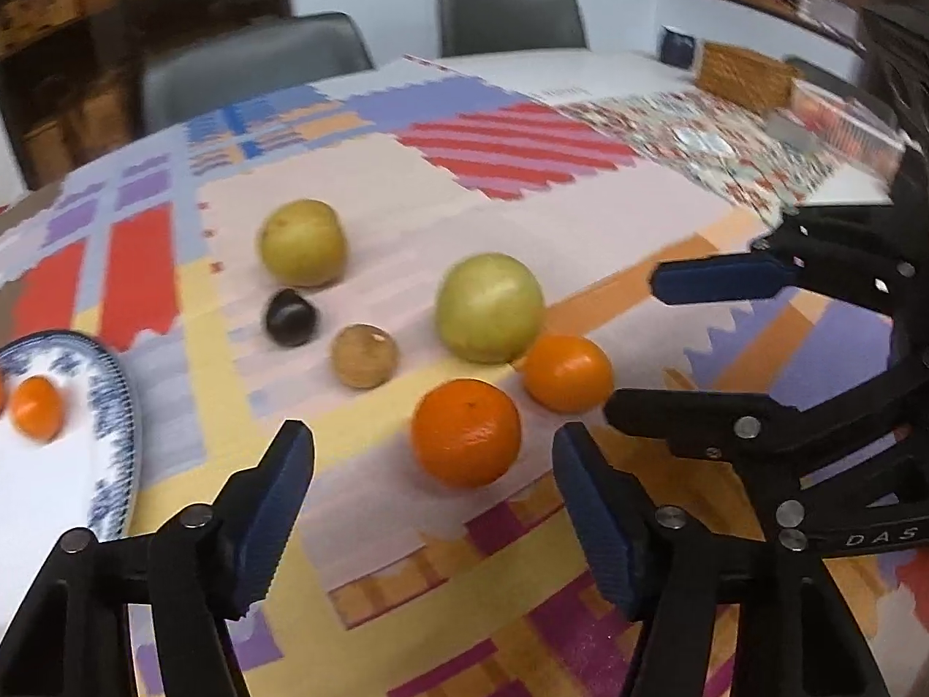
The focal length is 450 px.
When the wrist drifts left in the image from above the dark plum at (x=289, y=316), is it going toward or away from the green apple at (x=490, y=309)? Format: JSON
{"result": "away from"}
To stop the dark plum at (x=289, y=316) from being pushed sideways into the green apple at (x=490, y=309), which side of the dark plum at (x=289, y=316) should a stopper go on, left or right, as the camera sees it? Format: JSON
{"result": "right"}
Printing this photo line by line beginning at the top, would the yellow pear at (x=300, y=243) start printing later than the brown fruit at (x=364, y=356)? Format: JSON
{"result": "no"}
